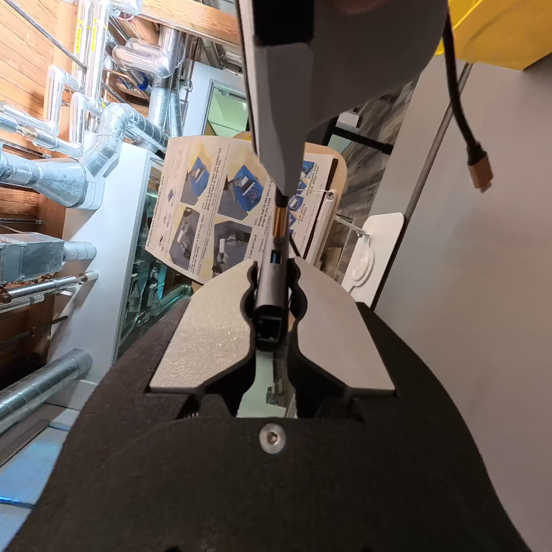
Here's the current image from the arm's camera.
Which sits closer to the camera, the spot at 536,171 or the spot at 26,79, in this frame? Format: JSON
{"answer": "spot at 536,171"}
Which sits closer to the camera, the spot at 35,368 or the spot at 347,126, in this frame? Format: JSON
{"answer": "spot at 35,368"}
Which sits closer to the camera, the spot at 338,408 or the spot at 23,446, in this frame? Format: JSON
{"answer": "spot at 338,408"}
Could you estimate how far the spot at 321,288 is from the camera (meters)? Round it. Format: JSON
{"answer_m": 0.1}
